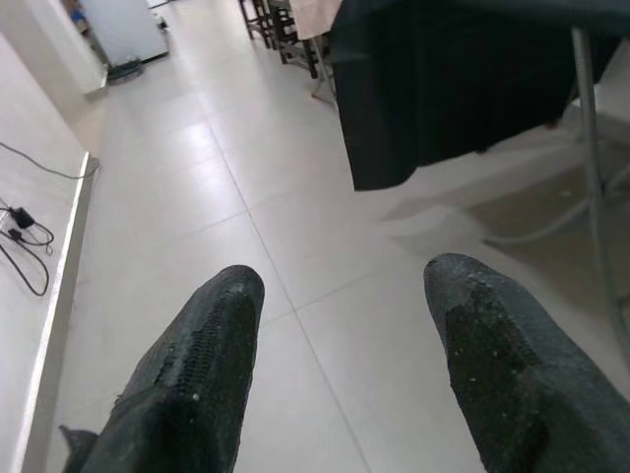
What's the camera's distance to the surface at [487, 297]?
74 millimeters

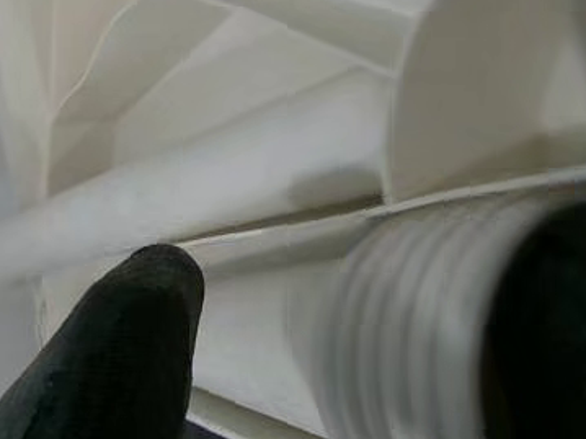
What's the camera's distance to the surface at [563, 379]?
67 millimeters

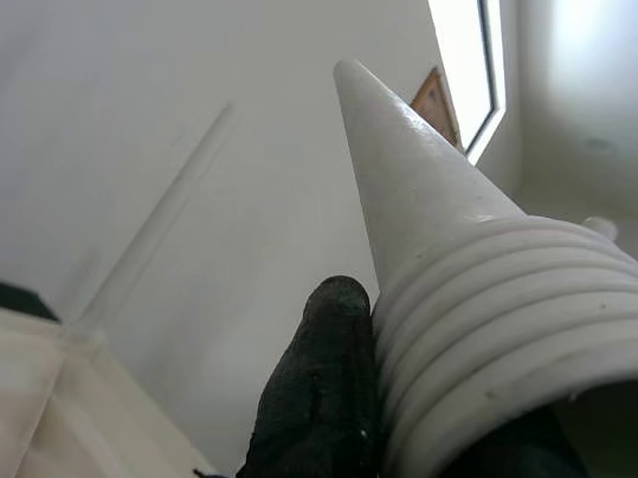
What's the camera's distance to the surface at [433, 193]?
90 millimeters

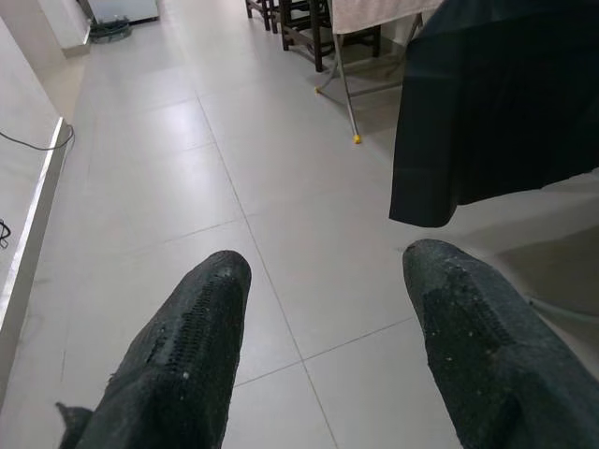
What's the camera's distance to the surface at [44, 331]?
1001 millimeters

